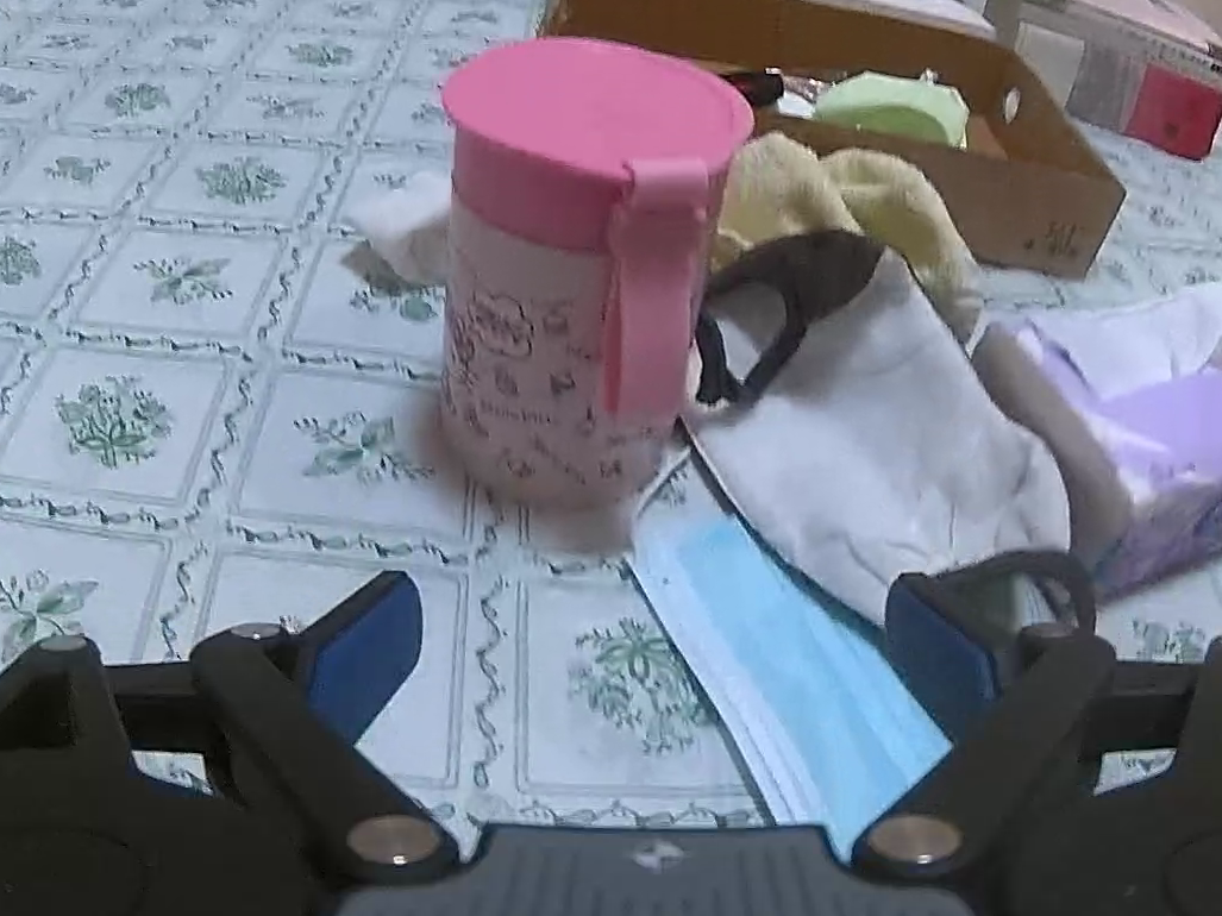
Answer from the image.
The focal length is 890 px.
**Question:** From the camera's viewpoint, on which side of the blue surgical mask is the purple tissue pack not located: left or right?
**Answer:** Left

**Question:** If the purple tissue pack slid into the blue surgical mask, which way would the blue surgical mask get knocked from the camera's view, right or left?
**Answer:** Left

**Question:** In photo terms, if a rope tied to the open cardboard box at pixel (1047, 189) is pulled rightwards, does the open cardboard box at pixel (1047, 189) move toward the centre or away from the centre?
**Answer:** Away from the centre

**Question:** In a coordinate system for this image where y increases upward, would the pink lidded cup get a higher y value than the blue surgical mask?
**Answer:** Yes

